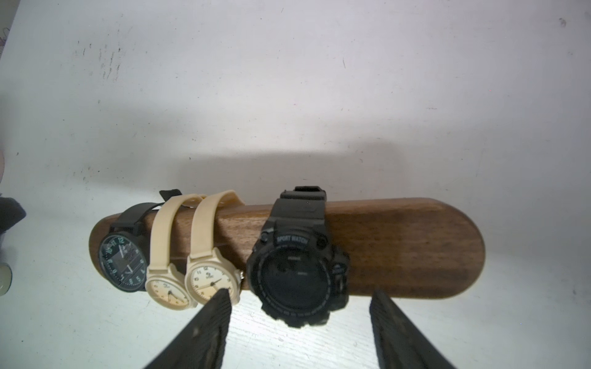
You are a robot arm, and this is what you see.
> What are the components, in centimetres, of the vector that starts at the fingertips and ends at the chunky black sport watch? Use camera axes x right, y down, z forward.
(-0.2, -0.5, 1.2)
